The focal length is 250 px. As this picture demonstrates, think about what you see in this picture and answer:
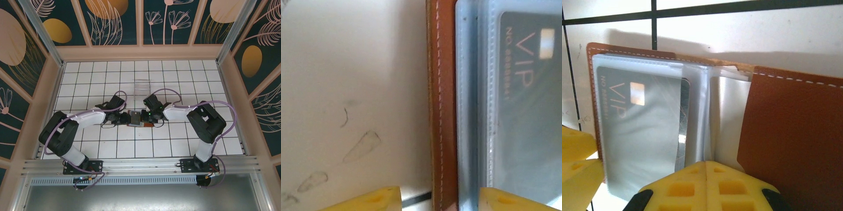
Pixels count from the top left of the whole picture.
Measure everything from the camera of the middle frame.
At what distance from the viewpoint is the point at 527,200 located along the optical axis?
0.075m

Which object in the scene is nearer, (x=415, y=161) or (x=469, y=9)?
(x=469, y=9)

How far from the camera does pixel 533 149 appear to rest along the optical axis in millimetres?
96

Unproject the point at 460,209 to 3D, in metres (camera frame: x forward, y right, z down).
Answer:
(0.096, 0.015, 0.041)

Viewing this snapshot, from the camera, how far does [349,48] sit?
86 millimetres

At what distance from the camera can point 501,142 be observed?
0.087 m

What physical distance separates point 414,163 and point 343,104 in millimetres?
37

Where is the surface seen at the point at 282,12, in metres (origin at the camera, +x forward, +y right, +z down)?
(0.078, -0.042, -0.028)

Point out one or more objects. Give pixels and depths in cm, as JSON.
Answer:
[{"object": "card holder", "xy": [440, 82], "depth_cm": 8.1}, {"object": "grey card", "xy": [537, 101], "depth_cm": 9.1}]

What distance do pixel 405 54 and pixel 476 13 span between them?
1.16 inches

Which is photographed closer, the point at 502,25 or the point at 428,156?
the point at 502,25

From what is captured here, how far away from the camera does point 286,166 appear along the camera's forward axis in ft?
0.284

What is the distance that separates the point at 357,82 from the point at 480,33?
45 millimetres

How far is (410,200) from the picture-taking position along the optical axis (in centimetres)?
10.6

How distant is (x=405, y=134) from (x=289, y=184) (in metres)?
0.044

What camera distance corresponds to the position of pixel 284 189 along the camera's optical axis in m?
0.088

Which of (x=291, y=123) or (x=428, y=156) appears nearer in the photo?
(x=291, y=123)

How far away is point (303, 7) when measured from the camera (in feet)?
0.260
